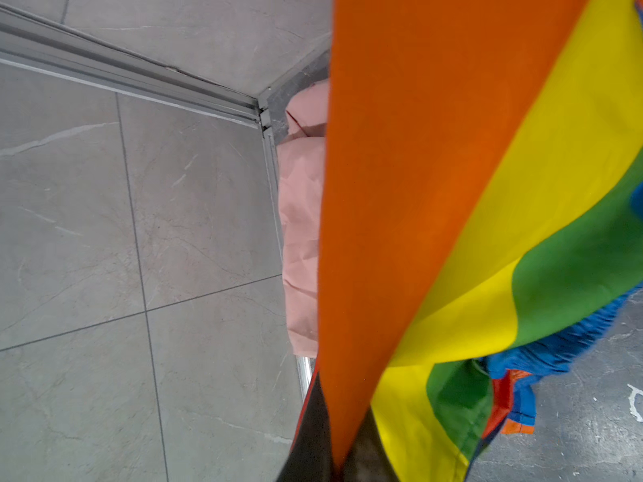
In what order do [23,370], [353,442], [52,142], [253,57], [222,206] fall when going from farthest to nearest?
[222,206], [253,57], [52,142], [23,370], [353,442]

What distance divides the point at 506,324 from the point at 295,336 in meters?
0.29

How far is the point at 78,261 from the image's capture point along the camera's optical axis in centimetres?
31.7

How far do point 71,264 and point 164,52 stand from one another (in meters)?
0.26

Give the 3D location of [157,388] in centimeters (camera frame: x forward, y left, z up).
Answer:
(35.7, 20.2, -17.1)

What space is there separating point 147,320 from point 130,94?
0.904 ft

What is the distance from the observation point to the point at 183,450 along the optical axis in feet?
1.22

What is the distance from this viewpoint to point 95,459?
1.023 ft

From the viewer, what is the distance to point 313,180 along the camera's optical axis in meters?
0.32

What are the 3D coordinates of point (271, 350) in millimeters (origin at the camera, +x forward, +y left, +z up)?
(478, 85, -174)

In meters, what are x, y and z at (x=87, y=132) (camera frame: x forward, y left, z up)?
(0.334, 0.276, 0.121)

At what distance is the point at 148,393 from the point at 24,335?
0.441 feet

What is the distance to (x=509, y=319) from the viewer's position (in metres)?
0.13

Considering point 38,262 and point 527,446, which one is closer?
point 527,446

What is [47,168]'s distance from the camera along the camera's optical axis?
306 mm

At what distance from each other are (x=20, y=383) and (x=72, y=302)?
73mm

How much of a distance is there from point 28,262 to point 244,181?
27.0 centimetres

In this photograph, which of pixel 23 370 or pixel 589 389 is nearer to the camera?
pixel 589 389

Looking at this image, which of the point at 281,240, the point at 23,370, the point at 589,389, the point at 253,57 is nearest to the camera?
the point at 589,389

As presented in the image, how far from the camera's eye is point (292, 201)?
361 millimetres

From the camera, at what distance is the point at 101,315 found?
1.070 ft

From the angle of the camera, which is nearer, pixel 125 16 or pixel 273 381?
pixel 125 16

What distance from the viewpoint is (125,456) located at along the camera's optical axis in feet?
1.08
